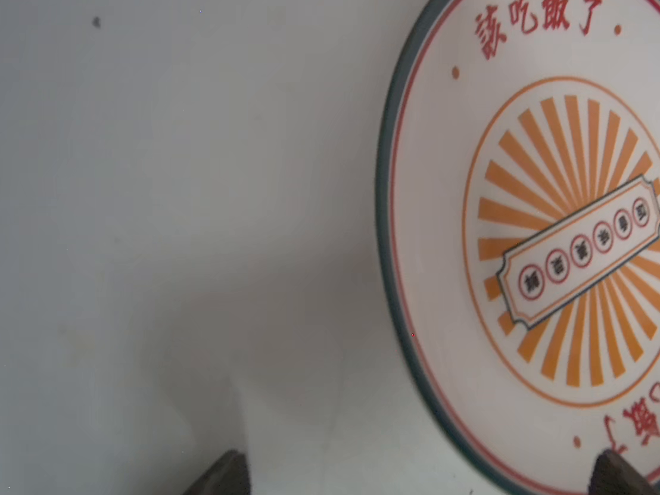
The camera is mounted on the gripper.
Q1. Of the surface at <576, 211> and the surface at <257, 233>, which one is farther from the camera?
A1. the surface at <576, 211>

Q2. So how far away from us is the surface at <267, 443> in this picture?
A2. 108 mm

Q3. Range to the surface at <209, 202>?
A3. 107 mm

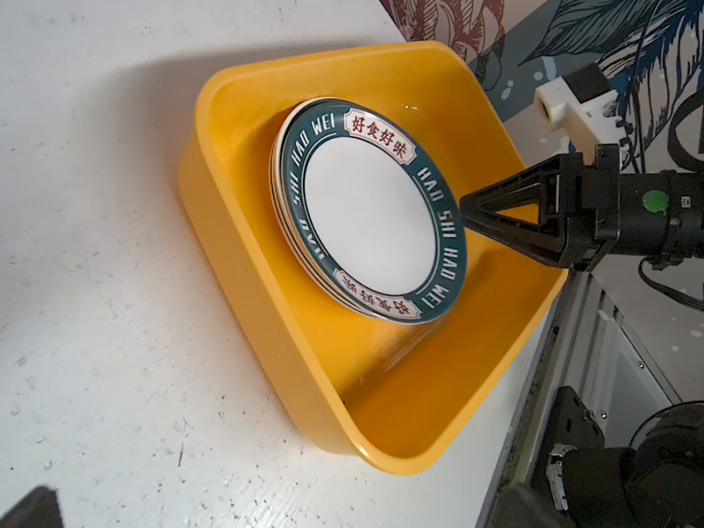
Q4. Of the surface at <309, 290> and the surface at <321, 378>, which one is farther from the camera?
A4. the surface at <309, 290>

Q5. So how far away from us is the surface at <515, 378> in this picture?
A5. 493 mm

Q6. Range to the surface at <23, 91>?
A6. 242 mm

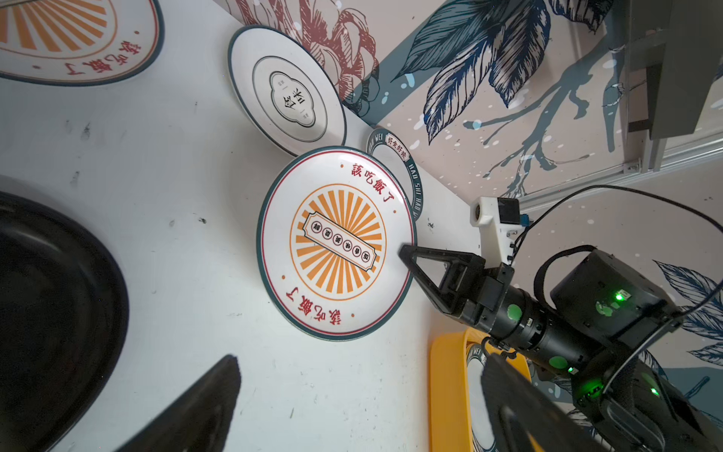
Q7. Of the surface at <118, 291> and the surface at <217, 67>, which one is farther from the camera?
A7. the surface at <217, 67>

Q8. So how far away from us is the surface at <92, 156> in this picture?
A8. 190 mm

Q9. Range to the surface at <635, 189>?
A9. 620 mm

